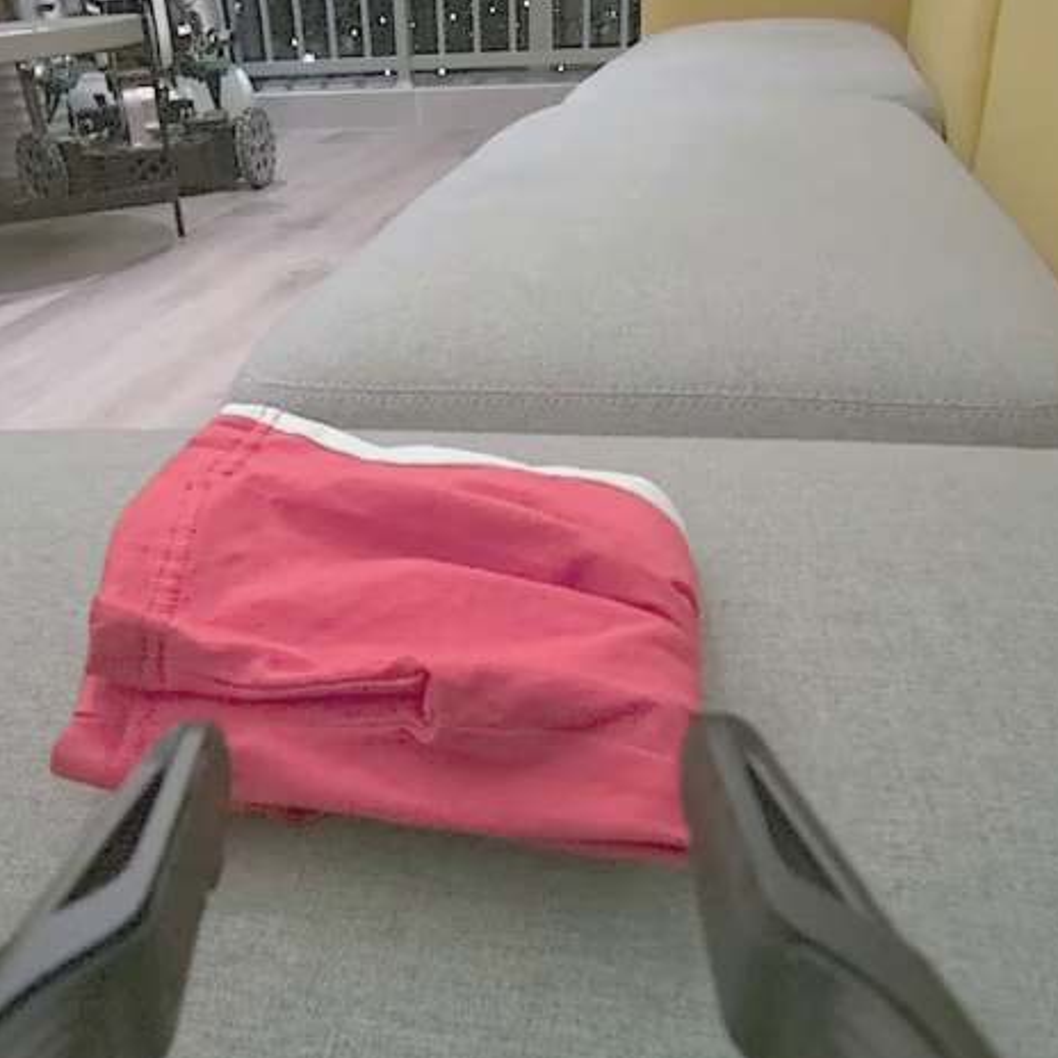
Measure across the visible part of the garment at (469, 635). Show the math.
Real size ≈ 14.3 cm
Opposite edges: (100, 584), (698, 668)
Size in the image = √((698 - 100)² + (668 - 584)²) = 604 px
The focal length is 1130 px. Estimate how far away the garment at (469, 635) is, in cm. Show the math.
Distance = focal length · real size / size in the image = 1130 · 14.3 / 604 = 26.8 cm
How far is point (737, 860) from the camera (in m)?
0.09
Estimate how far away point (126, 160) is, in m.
2.88
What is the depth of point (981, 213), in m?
0.90
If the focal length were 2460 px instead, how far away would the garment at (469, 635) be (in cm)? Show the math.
Distance = focal length · real size / size in the image = 2460 · 14.3 / 604 = 58.2 cm
